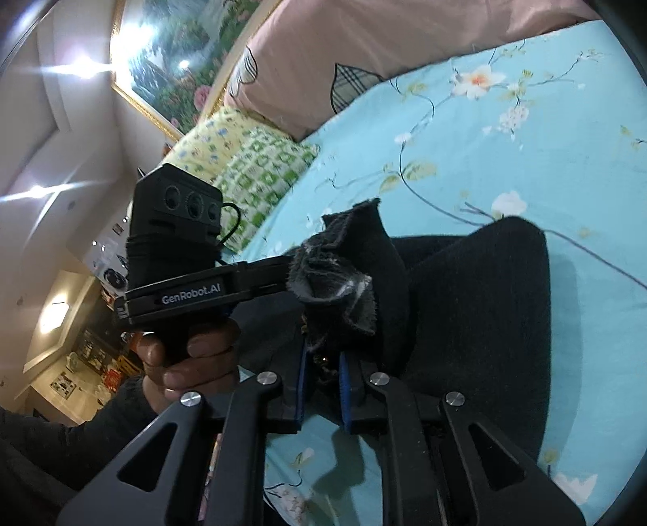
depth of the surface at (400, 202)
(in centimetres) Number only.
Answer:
24.6
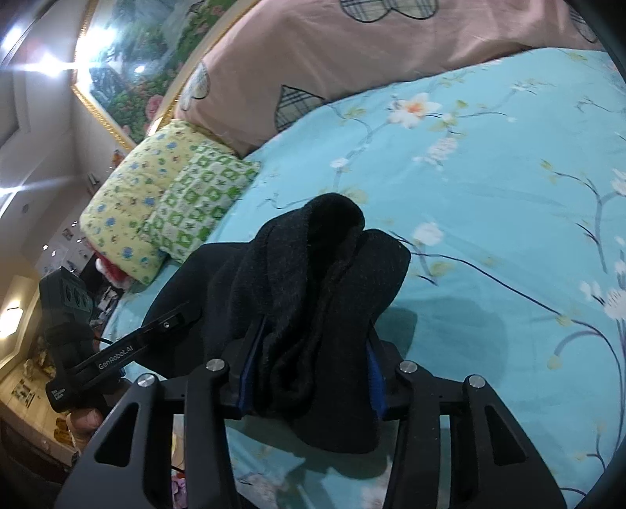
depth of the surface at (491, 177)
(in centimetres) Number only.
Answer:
17.4
